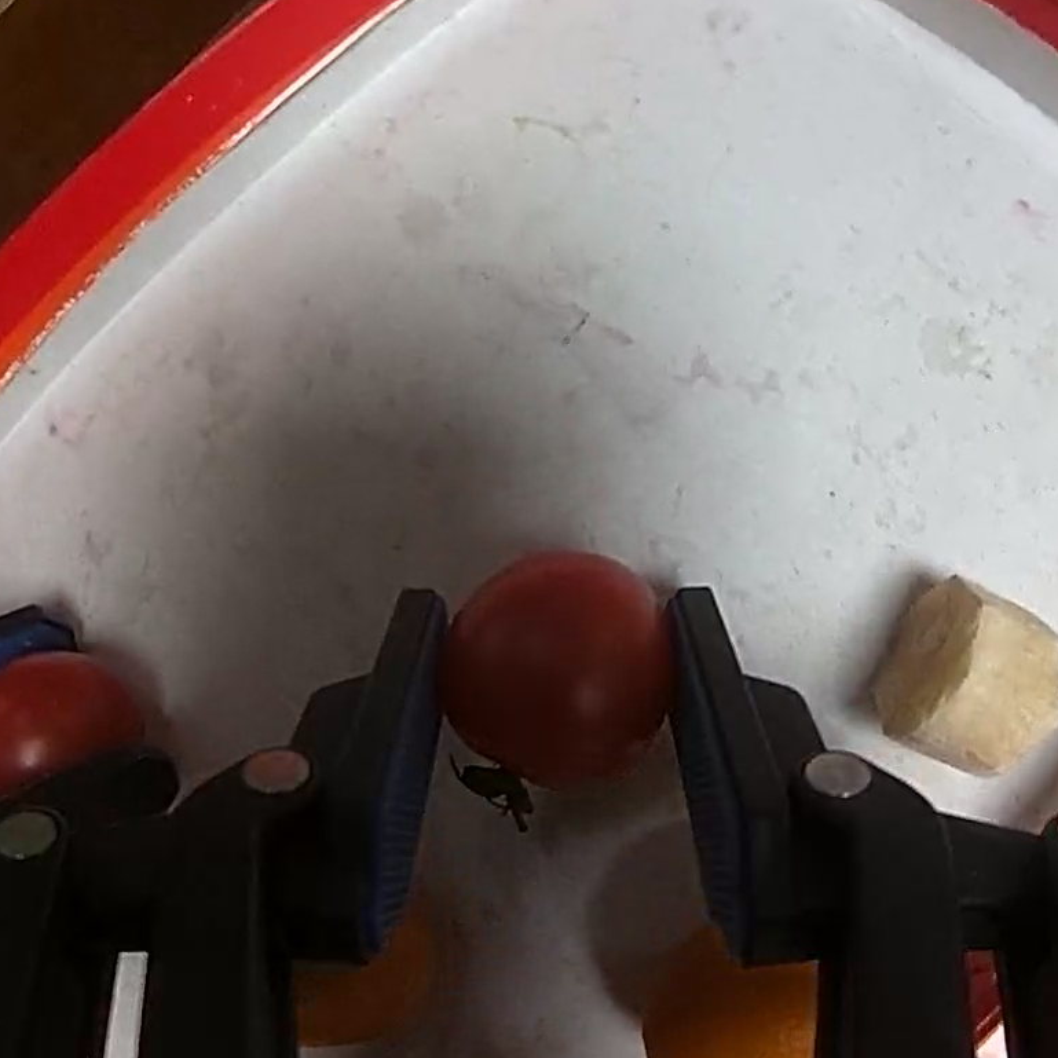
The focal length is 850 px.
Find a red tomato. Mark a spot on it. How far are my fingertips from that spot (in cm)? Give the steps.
Where the fingertips would meet: at (556, 639), depth ≈ 12.9 cm
Red tomato: at (555, 680), depth ≈ 9.8 cm
Forward = object depth − fingertip depth = 9.8 − 12.9 = -3.1 cm
Right of the fingertips ≈ 0.0 cm
Down from the fingertips ≈ -0.4 cm
Distance = √(forward² + right² + down²) = √((-3.1)² + 0.0² + (-0.4)²) = 3.1 cm
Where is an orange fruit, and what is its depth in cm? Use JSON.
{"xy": [731, 1035], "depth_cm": 8.2}
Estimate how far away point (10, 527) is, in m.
0.15
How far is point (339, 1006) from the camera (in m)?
0.09
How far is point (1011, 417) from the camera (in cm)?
12.7
